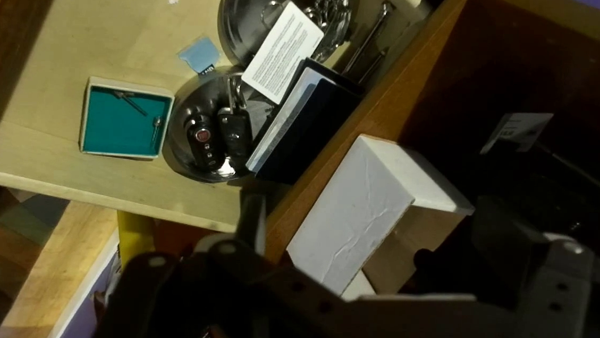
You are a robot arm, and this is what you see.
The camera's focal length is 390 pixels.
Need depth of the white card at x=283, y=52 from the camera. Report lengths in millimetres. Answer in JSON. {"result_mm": 378}
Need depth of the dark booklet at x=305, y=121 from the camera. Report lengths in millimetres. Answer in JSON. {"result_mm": 396}
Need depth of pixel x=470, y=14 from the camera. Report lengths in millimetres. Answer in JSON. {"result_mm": 304}
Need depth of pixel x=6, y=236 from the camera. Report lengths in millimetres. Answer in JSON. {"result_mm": 1514}
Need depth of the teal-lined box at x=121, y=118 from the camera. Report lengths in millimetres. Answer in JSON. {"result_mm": 363}
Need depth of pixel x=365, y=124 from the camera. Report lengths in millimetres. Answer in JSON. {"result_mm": 332}
